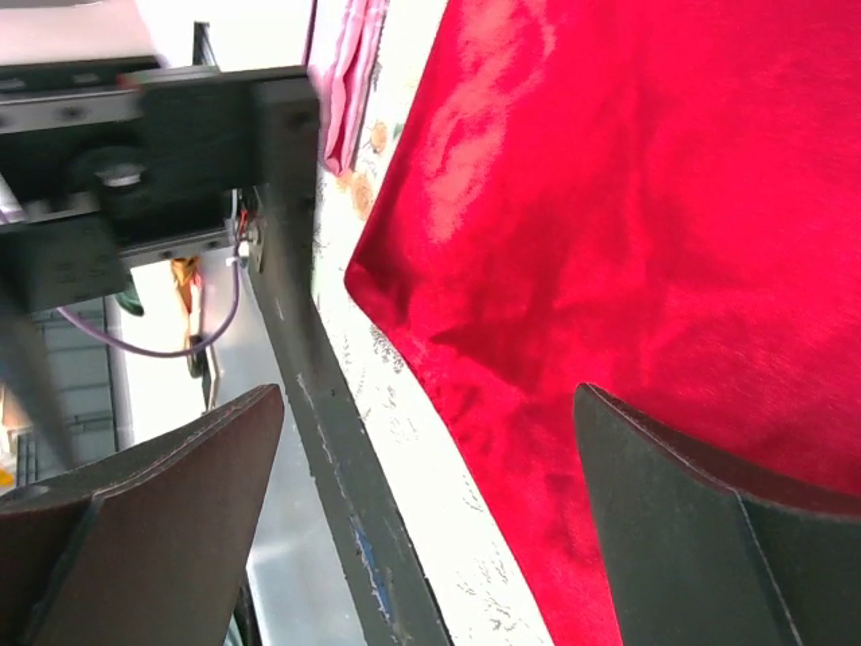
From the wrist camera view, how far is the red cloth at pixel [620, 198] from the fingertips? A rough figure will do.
It measures 0.08 metres.

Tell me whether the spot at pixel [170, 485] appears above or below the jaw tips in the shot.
The spot at pixel [170, 485] appears below the jaw tips in the shot.

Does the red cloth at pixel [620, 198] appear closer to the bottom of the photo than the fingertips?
No.

